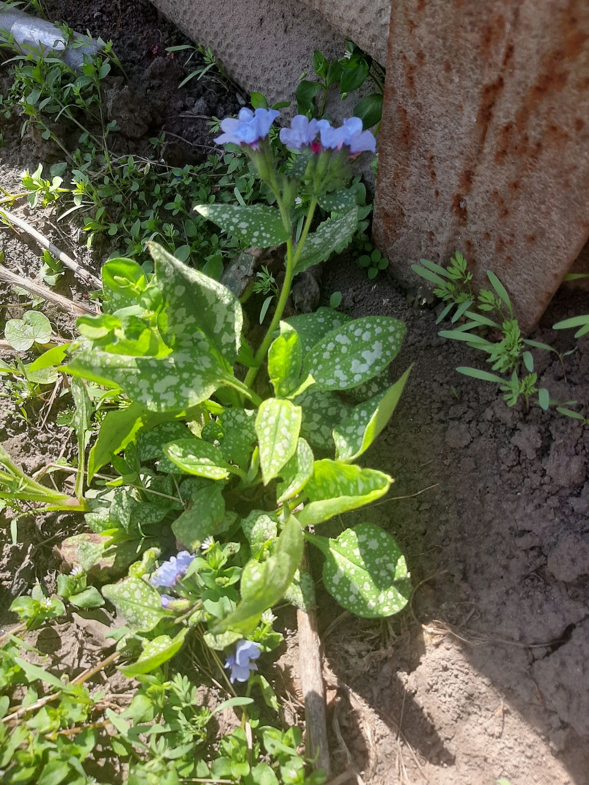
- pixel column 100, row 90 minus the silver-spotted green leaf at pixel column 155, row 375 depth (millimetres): 174
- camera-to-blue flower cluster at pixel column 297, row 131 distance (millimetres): 341
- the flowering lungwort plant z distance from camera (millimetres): 353
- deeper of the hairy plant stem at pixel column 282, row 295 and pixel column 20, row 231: pixel column 20, row 231
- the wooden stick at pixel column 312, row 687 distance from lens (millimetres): 333
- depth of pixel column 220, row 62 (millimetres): 501
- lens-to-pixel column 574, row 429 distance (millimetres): 351
